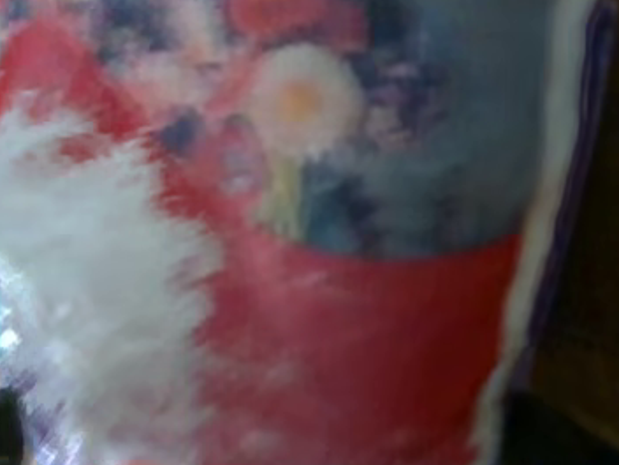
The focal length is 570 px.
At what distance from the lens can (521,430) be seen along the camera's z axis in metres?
0.08

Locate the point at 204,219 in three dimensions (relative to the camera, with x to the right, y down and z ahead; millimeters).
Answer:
(-14, -2, 74)

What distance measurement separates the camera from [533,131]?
0.07 meters

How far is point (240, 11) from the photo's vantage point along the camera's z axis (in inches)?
2.72

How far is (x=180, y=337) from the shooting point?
75mm

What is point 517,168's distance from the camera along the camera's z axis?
7.1 centimetres

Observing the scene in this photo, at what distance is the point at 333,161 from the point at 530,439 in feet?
0.16

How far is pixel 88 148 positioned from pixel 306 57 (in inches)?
1.49

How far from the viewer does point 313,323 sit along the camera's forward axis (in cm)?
7.1

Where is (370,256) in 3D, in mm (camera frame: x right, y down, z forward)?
(7, 3, 69)

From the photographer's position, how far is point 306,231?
0.07 m

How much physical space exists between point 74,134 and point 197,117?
24mm

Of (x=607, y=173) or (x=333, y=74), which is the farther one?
(x=607, y=173)

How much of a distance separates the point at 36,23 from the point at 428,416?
85mm

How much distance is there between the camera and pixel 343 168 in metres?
0.07

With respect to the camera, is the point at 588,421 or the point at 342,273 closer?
the point at 342,273

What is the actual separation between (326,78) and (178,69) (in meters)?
0.02

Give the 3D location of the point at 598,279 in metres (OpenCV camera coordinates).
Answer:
(0.048, 0.008, 0.101)

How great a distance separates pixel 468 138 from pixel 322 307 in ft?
0.09

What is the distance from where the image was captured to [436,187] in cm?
6.9
